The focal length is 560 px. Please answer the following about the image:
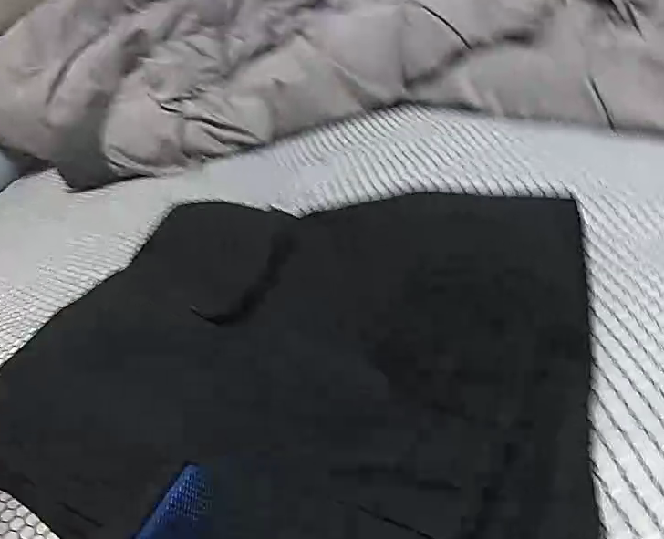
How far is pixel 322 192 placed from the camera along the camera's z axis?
1.693 feet

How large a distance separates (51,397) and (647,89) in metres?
0.567

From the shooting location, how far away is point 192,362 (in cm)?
28.7

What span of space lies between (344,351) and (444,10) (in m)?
0.540

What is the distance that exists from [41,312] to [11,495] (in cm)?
22.9

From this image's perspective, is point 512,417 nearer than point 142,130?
Yes

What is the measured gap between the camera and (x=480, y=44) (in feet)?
2.048

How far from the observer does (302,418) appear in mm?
236

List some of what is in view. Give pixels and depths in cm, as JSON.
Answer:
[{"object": "pants", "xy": [343, 379], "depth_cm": 25.4}]

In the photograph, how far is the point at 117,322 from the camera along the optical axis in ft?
1.098

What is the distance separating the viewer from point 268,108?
2.231 ft

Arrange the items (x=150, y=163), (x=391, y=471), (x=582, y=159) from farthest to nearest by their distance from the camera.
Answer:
1. (x=150, y=163)
2. (x=582, y=159)
3. (x=391, y=471)

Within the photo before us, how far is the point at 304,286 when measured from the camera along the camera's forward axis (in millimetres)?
325

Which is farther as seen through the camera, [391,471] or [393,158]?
[393,158]

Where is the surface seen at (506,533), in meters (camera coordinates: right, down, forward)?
(0.058, 0.092, 0.171)

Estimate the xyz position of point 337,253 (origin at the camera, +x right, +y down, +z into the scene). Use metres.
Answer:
(0.003, -0.010, 0.346)

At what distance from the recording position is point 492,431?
210 millimetres

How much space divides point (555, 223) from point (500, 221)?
0.036 metres
